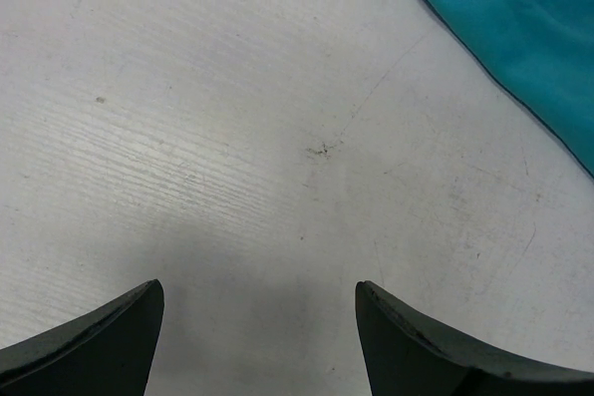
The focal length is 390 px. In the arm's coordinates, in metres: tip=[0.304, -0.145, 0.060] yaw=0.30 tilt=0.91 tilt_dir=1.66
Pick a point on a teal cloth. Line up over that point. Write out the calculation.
Teal cloth: at (532, 44)
Spot straight below the gripper: (241, 278)
Gap right in the picture ~ 0.163 m
Gap up in the picture ~ 0.131 m
Picture right, in the arm's axes = (cos(yaw), sin(yaw)) = (cos(0.30), sin(0.30)) = (0.955, 0.296)
Picture up, in the arm's axes = (-sin(yaw), cos(yaw)) = (-0.296, 0.955)
Move = gap right * picture right + gap up * picture up = 0.163 * (0.955, 0.296) + 0.131 * (-0.296, 0.955) = (0.117, 0.173) m
Goal = tip + move = (0.304, -0.145) + (0.117, 0.173) = (0.421, 0.028) m
Distance to move = sqrt(0.117**2 + 0.173**2) = 0.209 m
Already lined up (within 0.02 m)? 0.209 >= 0.02, so no
